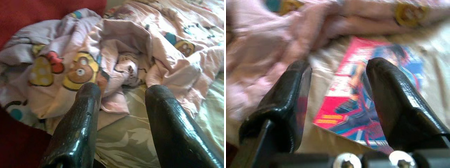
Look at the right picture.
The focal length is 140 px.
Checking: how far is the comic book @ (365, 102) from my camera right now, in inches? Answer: 8.7 in
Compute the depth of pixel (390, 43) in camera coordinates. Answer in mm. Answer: 289 mm
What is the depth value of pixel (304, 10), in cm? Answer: 26.2 cm
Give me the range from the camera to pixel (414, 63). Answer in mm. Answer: 256 mm
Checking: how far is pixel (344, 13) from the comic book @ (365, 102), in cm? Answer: 18.8 cm
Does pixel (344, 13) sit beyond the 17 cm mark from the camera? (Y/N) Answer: Y
